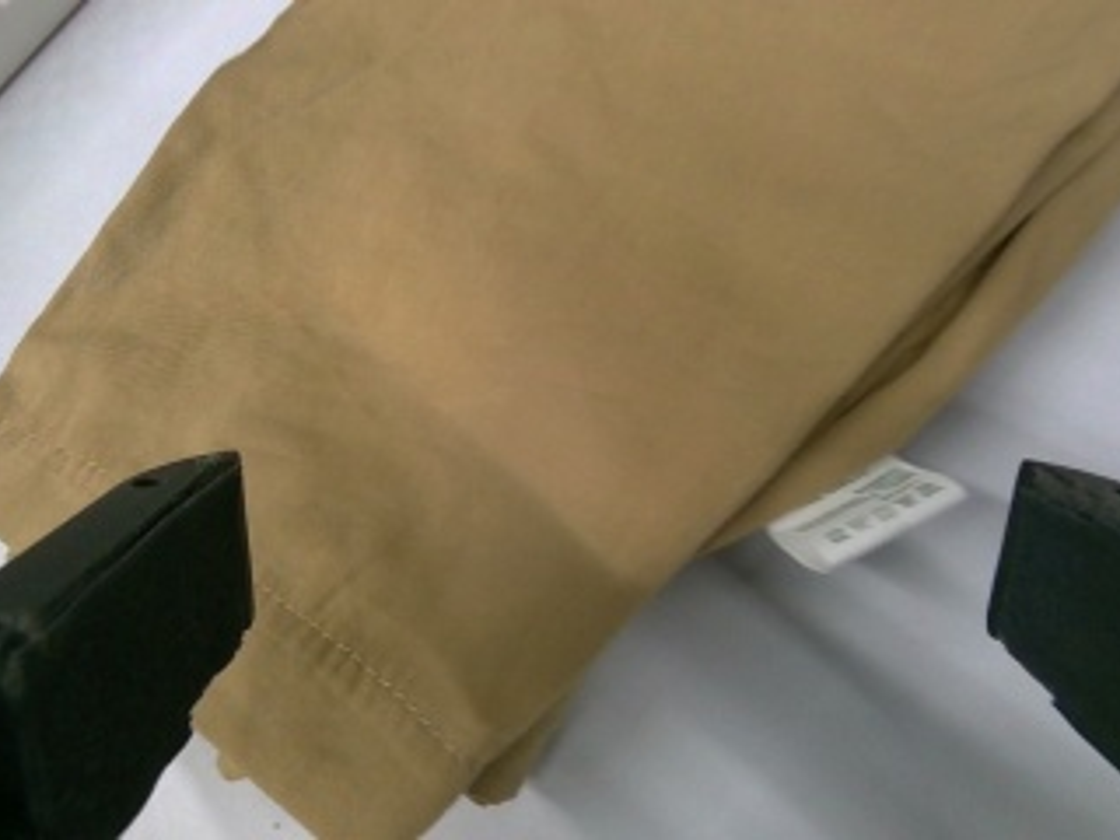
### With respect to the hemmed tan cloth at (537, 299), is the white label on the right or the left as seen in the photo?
right

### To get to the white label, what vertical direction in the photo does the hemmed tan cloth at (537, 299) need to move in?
down

